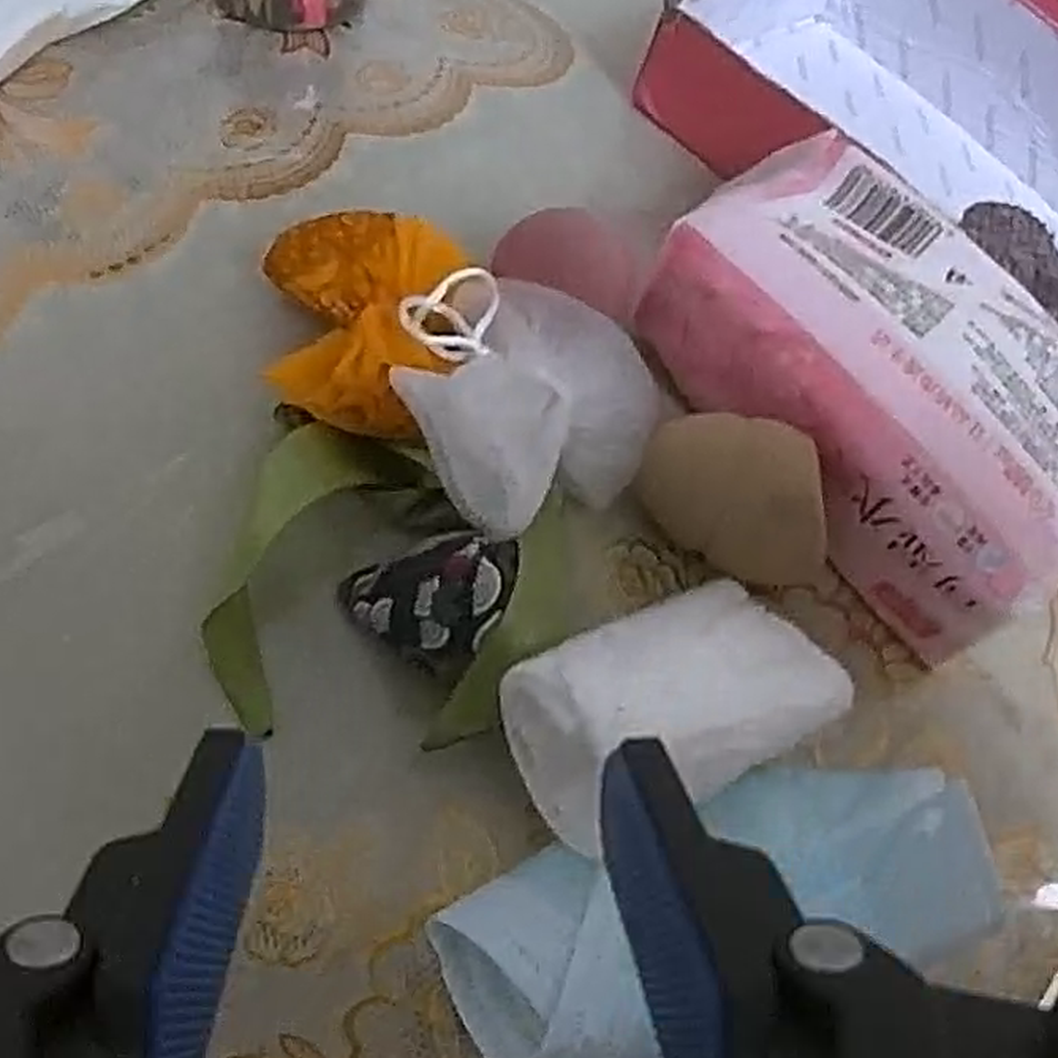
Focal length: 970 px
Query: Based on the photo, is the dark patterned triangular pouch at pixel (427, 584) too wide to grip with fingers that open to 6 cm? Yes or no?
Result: No.
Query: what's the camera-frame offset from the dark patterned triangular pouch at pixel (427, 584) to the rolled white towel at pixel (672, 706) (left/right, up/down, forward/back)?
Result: Right 5 cm, then down 3 cm, then back 0 cm.
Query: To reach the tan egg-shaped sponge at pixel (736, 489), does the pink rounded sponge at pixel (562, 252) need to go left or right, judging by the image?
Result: Right.
